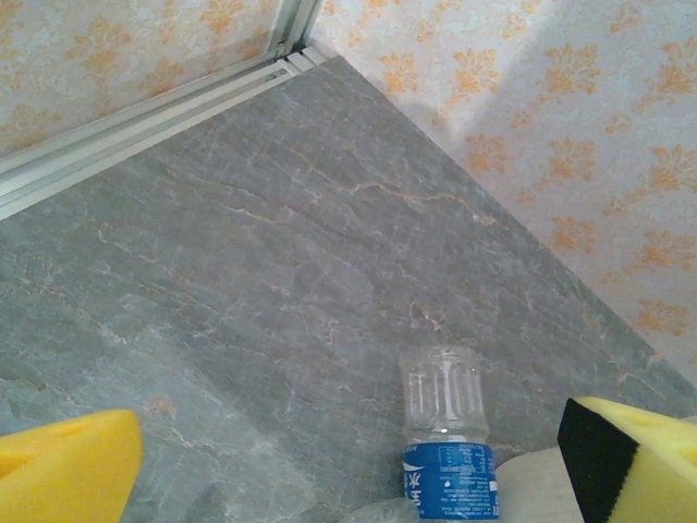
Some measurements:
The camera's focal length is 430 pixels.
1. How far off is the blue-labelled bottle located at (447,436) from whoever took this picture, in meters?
0.298 meters.
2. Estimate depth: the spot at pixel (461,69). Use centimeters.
47.4 centimeters.
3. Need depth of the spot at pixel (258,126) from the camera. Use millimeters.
432 millimeters.
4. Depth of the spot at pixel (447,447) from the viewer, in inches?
11.4 inches.
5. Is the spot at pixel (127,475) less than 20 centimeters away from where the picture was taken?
Yes.
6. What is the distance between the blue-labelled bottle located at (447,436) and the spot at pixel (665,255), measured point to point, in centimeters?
35.1 centimeters.
